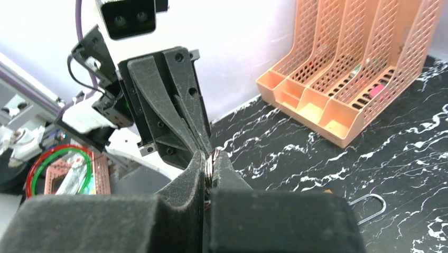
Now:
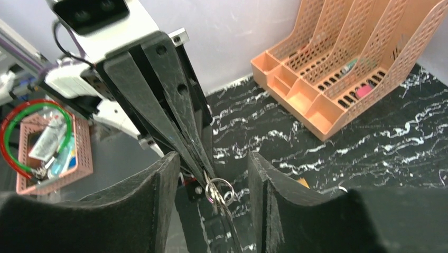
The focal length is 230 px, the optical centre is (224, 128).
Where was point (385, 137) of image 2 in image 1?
[413, 134]
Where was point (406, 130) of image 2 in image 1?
[436, 123]
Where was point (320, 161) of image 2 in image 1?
[344, 169]
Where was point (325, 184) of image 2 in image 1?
[354, 193]
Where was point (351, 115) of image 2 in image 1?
[369, 116]
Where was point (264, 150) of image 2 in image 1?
[282, 166]
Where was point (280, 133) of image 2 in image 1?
[296, 146]
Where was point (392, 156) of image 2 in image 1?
[426, 153]
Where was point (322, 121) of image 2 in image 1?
[338, 127]
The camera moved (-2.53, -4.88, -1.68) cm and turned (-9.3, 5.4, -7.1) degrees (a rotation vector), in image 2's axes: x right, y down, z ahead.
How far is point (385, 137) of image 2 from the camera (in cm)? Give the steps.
Same point in image 1: (413, 134)
Lens distortion: small
Without the rotation = (413, 134) rotated by (9.3, -5.4, 7.1) degrees = (380, 118)
Shift in y = 118 - 137 = -19 px
Pixels from centre = 118 - 128 = -10 px
Depth = (focal length * move down - pixels from centre * move ahead) / shift = (230 * (-4.88) - (-10) * (-1.68)) / (-19) = (-1122.4 - 16.8) / (-19) = -1139.2 / (-19) = 60.0 cm
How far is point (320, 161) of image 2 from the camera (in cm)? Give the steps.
Same point in image 1: (344, 169)
Lens distortion: small
Without the rotation = (344, 169) rotated by (9.3, -5.4, 7.1) degrees = (312, 143)
Shift in y = 143 - 161 = -18 px
Pixels from centre = 143 - 128 = 15 px
Depth = (focal length * move down - pixels from centre * move ahead) / shift = (230 * (-4.88) - 15 * (-1.68)) / (-18) = (-1122.4 - (-25.2)) / (-18) = -1097.2 / (-18) = 61.0 cm
